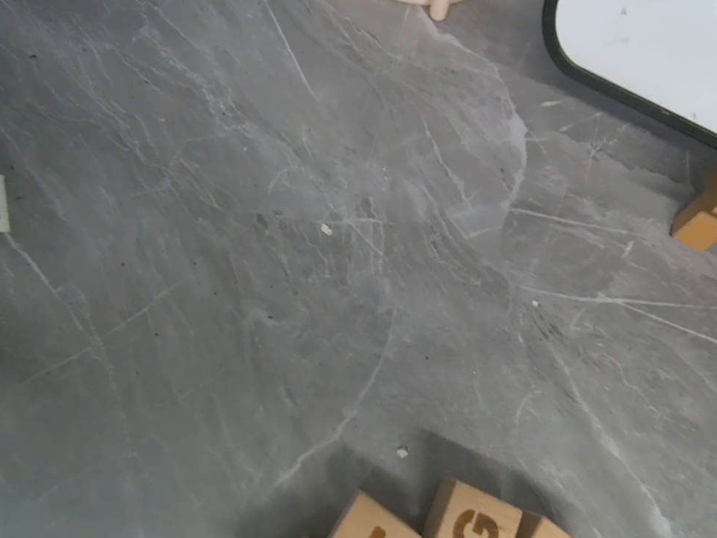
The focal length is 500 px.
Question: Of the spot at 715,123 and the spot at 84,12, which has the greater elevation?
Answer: the spot at 715,123

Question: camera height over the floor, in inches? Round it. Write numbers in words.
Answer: nine inches

